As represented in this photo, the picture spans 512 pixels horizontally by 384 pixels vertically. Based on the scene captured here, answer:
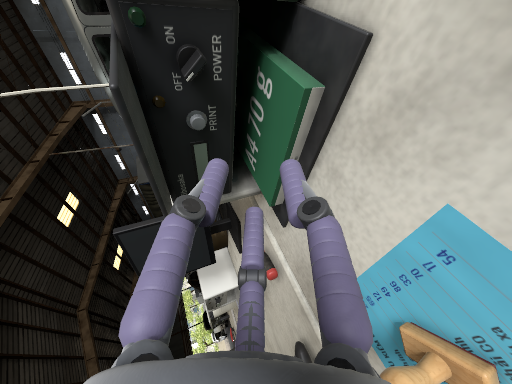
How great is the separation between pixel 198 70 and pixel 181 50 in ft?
0.087

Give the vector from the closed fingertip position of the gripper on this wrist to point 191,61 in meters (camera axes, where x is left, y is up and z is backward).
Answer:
(0.067, 0.140, -0.083)

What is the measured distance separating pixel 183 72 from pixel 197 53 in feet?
0.079

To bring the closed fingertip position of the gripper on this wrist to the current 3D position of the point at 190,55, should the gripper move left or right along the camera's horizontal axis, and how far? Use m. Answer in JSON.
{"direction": "left", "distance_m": 0.070}

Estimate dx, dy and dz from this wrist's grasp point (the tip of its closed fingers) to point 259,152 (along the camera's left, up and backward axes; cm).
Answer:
(-0.8, 7.2, -22.7)

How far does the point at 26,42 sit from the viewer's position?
8.225 meters

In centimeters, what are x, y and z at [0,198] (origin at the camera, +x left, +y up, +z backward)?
(840.1, -21.4, -662.4)

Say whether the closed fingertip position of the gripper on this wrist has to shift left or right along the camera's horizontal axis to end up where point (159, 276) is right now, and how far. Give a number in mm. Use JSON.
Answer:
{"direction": "left", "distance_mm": 28}

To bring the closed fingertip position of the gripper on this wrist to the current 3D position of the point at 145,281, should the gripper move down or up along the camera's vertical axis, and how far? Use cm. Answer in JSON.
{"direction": "down", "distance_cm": 2.5}

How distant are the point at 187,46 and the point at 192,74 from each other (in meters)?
0.029

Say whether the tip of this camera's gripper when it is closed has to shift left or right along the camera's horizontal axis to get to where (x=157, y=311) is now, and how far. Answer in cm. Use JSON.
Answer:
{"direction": "left", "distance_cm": 2.6}

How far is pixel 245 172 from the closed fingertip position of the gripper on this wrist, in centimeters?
37.3

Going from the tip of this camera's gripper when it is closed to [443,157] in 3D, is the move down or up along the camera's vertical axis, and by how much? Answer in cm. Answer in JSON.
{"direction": "up", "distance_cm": 2.7}

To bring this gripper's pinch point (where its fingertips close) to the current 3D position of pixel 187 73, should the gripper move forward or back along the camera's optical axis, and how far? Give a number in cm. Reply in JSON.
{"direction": "forward", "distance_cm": 8.2}

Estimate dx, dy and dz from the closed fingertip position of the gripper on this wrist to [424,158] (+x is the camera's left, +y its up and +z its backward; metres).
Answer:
(-0.132, 0.028, -0.026)

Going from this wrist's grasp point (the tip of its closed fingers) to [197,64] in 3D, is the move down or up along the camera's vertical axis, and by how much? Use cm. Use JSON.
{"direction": "up", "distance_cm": 13.4}

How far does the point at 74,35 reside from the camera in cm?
886.8

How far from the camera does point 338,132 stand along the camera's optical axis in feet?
0.750

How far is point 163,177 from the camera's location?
0.330 meters

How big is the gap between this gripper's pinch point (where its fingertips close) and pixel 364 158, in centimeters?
14.0
